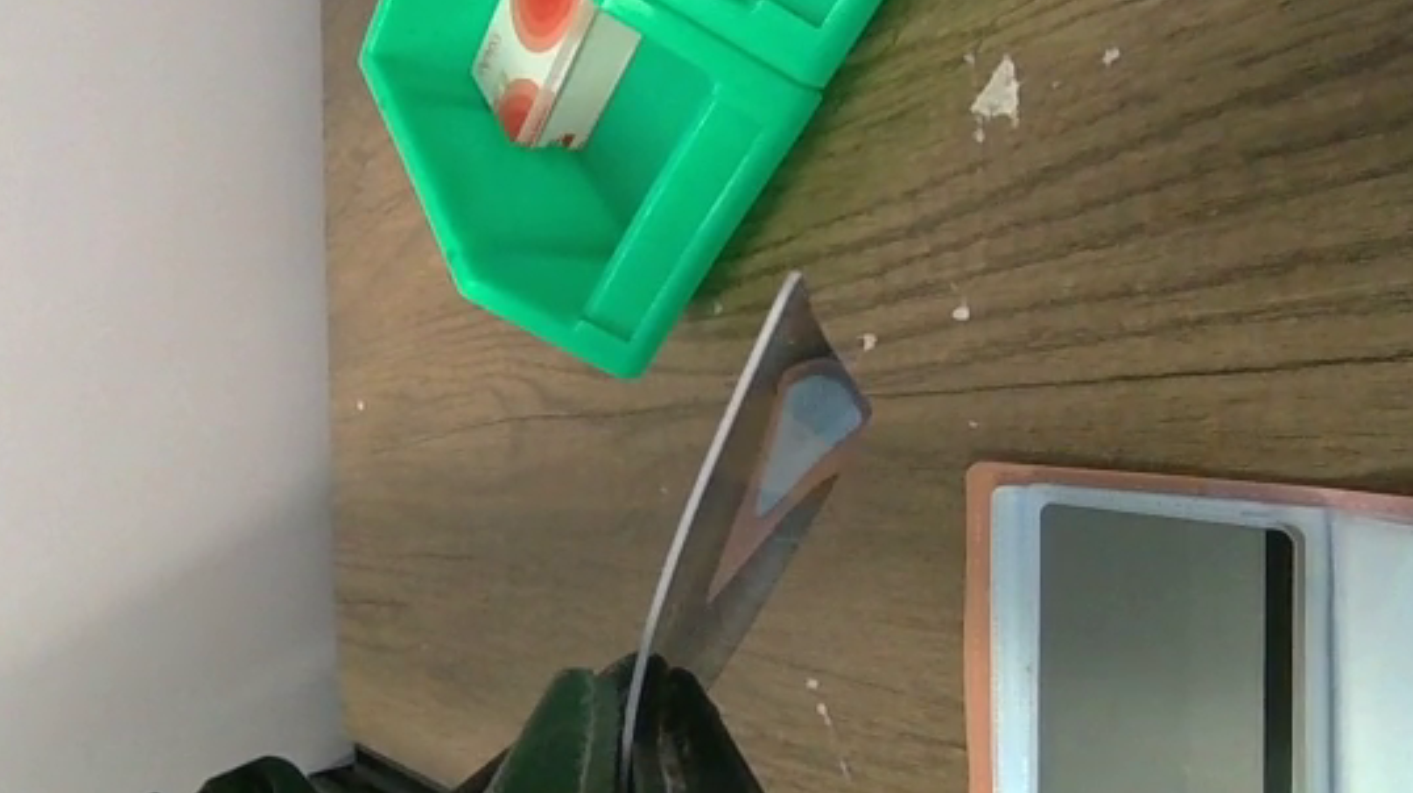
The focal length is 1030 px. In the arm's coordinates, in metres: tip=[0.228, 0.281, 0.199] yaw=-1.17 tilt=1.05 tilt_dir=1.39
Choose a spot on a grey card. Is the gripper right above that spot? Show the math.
Grey card: at (1154, 707)
Going straight down, the gripper lands at: (1384, 575)
Error right in the image ~ -0.043 m
Error up in the image ~ -0.035 m
Image right, in the arm's axes = (cos(yaw), sin(yaw)) = (cos(-1.17), sin(-1.17)) = (0.390, -0.921)
Image up, in the arm's axes = (-sin(yaw), cos(yaw)) = (0.921, 0.390)
Move = error right * image right + error up * image up = -0.043 * (0.390, -0.921) + (-0.035) * (0.921, 0.390) = (-0.049, 0.026) m
Goal = tip + move = (0.228, 0.281) + (-0.049, 0.026) = (0.179, 0.307) m
Length of the move = sqrt((-0.049)**2 + 0.026**2) = 0.055 m
Lined up (within 0.02 m)? 0.055 >= 0.02, so no
